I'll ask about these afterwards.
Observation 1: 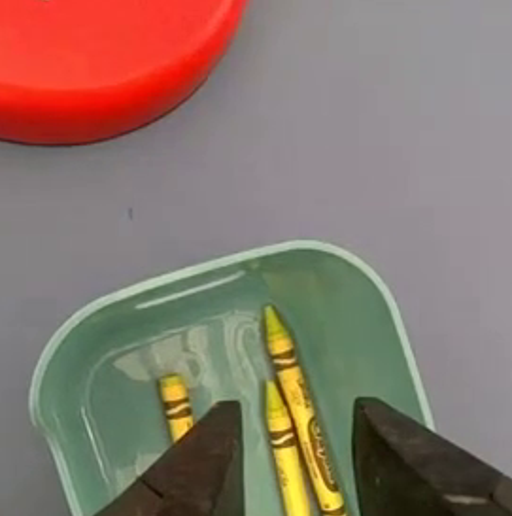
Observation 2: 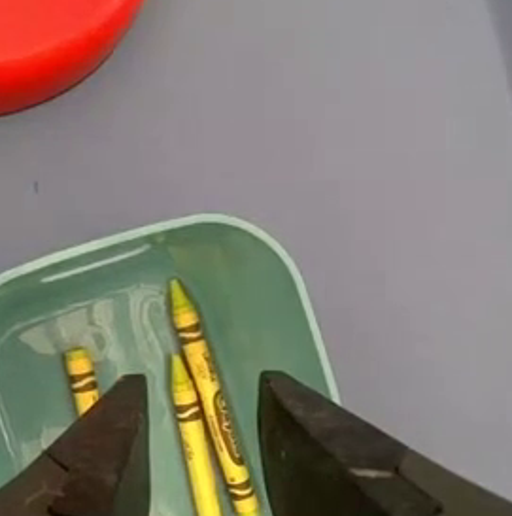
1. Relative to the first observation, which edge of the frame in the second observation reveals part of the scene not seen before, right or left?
right
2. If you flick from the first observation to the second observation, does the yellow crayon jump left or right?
left
